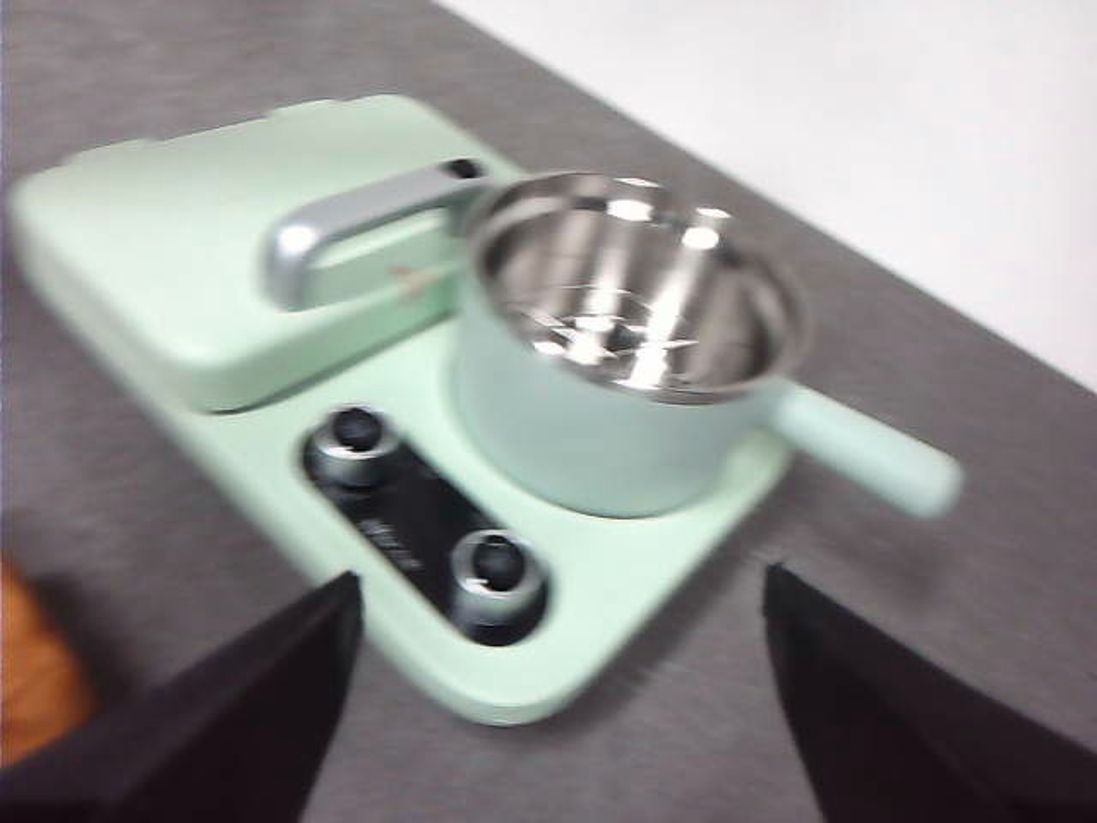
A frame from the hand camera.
Q: How far into the scene is the knob at pixel (x=352, y=446), counting from the camera?
A: 32.6 cm
Q: Is the knob at pixel (x=352, y=446) more than 8 cm in width? True or false?
A: false
